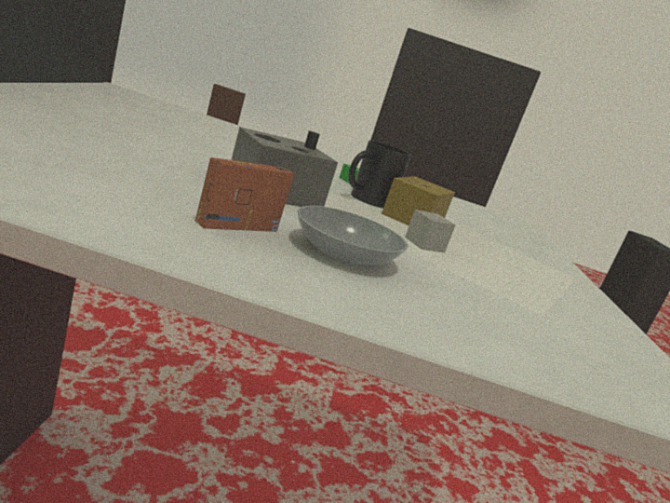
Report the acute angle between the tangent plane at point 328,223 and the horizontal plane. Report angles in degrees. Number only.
48

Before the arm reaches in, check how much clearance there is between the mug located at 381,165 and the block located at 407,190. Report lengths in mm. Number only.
8

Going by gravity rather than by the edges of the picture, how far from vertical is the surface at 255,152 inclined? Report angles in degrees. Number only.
1

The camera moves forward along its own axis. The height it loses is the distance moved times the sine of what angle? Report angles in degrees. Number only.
18

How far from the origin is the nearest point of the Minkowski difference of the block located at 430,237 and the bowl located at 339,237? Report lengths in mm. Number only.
89

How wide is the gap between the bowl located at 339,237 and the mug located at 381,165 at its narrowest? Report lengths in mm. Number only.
194

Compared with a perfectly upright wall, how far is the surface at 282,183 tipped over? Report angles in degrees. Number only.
0

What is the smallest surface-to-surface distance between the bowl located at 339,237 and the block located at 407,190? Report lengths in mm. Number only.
174

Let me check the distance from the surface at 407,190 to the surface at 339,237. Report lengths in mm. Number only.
212

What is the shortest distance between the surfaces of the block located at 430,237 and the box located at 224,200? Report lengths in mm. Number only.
205

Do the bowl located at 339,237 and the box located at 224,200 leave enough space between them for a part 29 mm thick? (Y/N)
N

